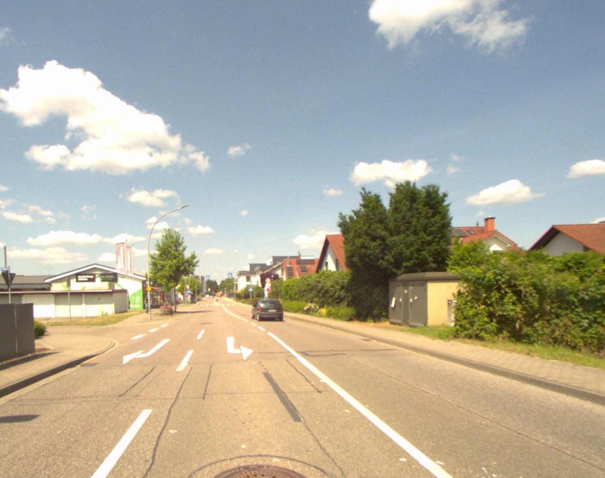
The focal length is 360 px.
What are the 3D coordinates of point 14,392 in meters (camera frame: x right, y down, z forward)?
(-5.22, 2.72, 5.33)

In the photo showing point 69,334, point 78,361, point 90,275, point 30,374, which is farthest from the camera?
point 90,275

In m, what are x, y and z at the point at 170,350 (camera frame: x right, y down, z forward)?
(-4.26, 3.58, 10.80)

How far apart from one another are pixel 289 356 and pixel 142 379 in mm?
4287

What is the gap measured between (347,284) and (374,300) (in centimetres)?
295

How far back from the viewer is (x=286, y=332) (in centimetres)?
1606

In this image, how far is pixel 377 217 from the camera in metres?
17.1

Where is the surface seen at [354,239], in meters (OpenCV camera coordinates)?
(2.21, 0.13, 17.87)

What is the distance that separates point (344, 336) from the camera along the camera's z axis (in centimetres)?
1465

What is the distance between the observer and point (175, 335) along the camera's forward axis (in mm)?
14878

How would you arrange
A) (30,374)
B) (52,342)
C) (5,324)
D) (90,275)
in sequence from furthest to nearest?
(90,275), (52,342), (5,324), (30,374)

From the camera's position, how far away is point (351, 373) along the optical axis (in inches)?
306

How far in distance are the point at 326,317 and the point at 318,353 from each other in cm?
1335

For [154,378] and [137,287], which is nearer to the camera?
[154,378]

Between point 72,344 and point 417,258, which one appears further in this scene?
point 417,258

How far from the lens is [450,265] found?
17092 millimetres

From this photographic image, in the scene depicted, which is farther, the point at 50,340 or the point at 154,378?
the point at 50,340

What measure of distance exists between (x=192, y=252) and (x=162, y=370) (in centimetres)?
2894

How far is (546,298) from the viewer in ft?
37.4

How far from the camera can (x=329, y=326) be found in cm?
1796

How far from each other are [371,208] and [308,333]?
20.0 feet

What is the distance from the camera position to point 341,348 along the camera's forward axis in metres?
11.4

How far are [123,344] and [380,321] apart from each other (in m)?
11.8
